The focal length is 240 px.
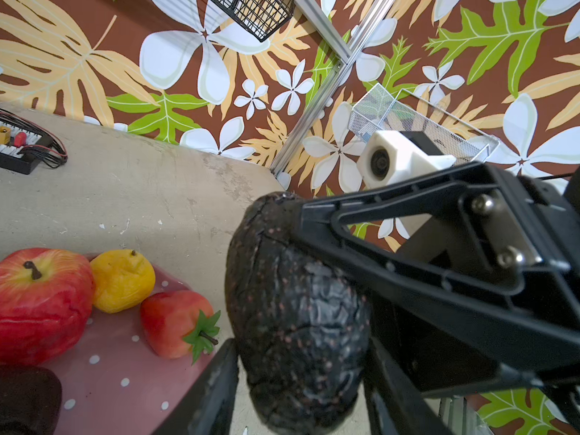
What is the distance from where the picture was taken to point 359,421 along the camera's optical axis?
337 millimetres

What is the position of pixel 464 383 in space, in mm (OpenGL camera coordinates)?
(65, -58, -88)

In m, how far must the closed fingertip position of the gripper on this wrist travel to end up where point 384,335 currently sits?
0.06

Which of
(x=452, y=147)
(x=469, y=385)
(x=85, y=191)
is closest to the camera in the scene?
(x=469, y=385)

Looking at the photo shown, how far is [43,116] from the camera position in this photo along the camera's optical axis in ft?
1.26

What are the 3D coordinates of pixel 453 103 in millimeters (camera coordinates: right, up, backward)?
(380, 247, -545)

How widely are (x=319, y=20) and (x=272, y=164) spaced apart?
16.20 inches

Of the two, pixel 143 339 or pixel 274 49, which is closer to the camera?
pixel 143 339

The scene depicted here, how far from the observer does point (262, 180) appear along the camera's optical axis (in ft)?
2.34

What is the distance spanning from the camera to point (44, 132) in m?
0.35

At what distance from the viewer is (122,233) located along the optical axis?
0.33m

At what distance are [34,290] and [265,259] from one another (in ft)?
0.61

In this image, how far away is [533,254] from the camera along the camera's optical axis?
6.6 cm

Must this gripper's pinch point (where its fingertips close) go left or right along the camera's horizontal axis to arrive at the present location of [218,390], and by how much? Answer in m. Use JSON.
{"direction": "left", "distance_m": 0.026}

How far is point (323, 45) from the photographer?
2.134 feet

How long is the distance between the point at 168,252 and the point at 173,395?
0.17m

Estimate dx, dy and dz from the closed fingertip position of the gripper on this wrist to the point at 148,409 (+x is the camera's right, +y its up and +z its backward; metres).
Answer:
(-0.125, -0.103, -0.119)

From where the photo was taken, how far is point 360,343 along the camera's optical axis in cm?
7.5

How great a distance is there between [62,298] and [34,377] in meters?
0.04

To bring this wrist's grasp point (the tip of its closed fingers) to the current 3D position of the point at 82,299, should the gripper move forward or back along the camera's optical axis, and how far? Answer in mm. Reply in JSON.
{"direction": "forward", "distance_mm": 96}

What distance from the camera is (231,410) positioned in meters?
0.09

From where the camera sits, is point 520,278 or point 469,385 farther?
point 469,385

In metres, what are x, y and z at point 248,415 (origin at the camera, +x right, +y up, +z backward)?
(-0.044, -0.197, -0.264)

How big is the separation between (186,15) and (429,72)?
545mm

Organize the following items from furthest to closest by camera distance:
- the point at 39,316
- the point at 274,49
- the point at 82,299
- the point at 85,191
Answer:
the point at 274,49 > the point at 85,191 > the point at 82,299 > the point at 39,316

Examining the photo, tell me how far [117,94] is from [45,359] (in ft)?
1.46
